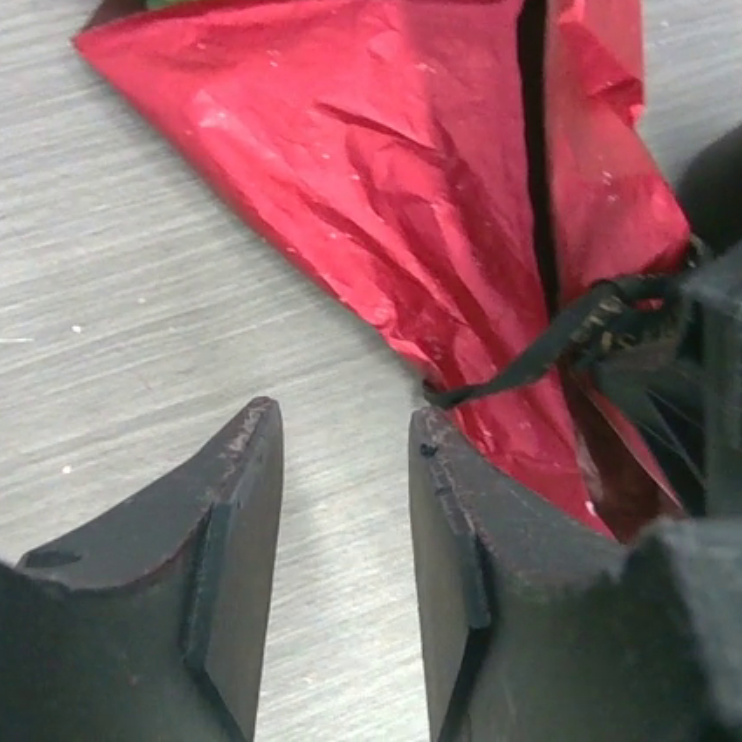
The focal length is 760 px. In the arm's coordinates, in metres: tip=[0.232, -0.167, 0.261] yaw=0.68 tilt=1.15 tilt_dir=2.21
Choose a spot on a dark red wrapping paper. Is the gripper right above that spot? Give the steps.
Dark red wrapping paper: at (325, 79)
Spot straight below the gripper: (303, 496)
Error right in the picture ≈ 0.006 m
Error up in the picture ≈ 0.195 m
Picture right, in the arm's axes = (cos(yaw), sin(yaw)) = (cos(0.68), sin(0.68)) = (0.778, 0.629)
Picture up, in the arm's axes = (-sin(yaw), cos(yaw)) = (-0.629, 0.778)
Move = error right × picture right + error up × picture up = 0.006 × (0.778, 0.629) + 0.195 × (-0.629, 0.778) = (-0.118, 0.155) m
Target = tip + move = (0.232, -0.167) + (-0.118, 0.155) = (0.114, -0.012) m
Distance to move = √((-0.118)² + 0.155²) = 0.195 m
Lined up (within 0.02 m)? 0.195 ≥ 0.02, so no
